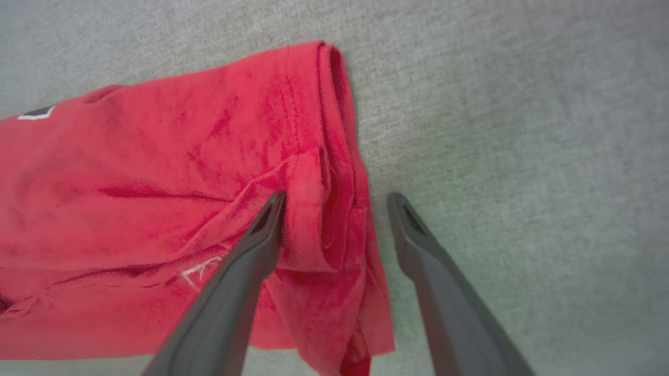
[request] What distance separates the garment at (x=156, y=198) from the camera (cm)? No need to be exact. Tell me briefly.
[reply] Approximately 11 cm.
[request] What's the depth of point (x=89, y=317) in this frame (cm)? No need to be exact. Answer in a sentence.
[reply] That's 14 cm.
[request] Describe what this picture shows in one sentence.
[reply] Two dark gripper fingers reach in over a crumpled red piece of fabric lying on a plain grey surface.
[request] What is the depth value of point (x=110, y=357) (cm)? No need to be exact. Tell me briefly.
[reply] Estimated at 14 cm.
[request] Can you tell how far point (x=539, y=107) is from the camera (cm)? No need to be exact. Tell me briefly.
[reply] 9 cm, roughly.
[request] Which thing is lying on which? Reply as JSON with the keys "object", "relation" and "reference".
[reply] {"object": "red fabric", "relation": "on", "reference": "grey surface"}
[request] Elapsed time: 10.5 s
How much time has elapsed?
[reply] The elapsed time is 10.5 s.
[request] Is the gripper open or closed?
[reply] Partly open
